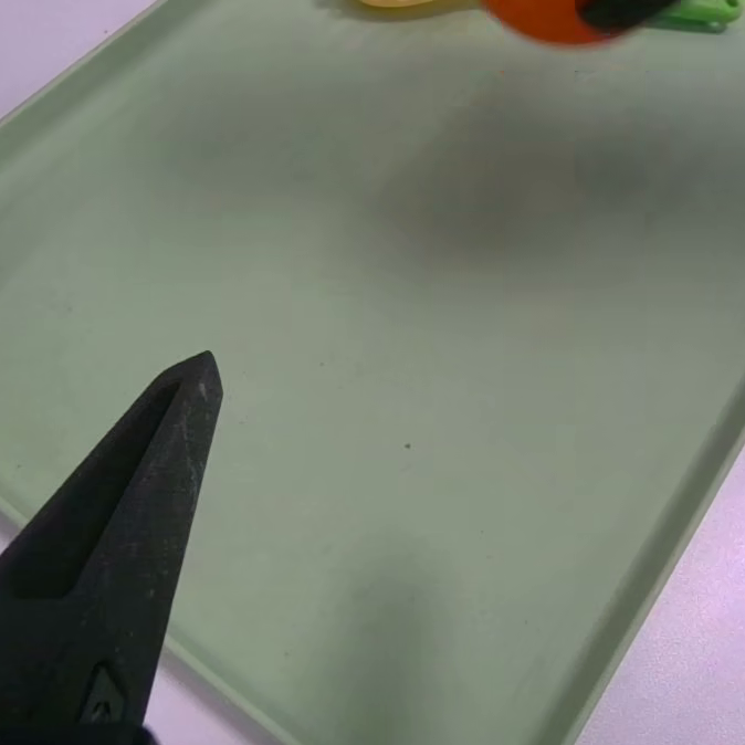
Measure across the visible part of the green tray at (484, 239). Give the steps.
Physical size ≈ 27.3 cm
Opposite edges: (62, 77), (731, 458)
Apparent size = sqrt((731 - 62)^2 + (458 - 77)^2) = 770 px
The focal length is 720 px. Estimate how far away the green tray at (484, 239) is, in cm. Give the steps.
Depth = focal length * physical size / apparent size = 720 * 27.3 / 770 = 25.5 cm
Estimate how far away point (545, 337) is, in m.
0.248
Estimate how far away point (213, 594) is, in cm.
20.7
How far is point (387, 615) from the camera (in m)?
0.209
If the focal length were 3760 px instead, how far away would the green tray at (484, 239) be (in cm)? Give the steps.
Depth = focal length * physical size / apparent size = 3760 * 27.3 / 770 = 133.3 cm
